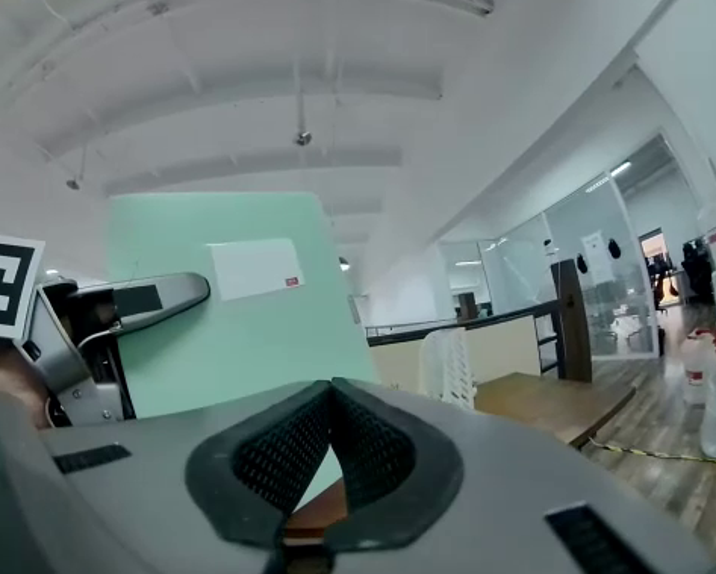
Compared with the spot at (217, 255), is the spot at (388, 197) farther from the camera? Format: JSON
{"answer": true}
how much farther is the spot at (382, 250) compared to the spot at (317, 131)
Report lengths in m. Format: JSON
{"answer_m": 2.42}
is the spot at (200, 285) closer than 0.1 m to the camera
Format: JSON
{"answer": false}
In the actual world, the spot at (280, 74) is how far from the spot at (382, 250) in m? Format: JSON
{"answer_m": 3.89}
